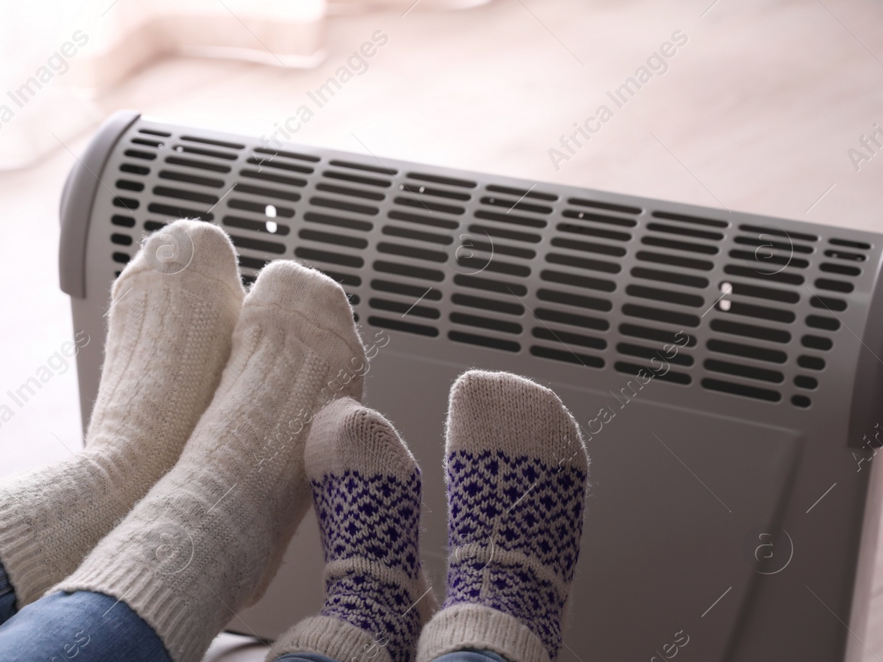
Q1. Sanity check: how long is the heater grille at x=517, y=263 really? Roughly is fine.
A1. about 46 cm

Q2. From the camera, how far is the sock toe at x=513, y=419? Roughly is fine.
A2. about 105 cm

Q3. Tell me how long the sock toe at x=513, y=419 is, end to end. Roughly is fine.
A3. about 8 cm

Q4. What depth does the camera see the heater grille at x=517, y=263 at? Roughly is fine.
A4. about 105 cm

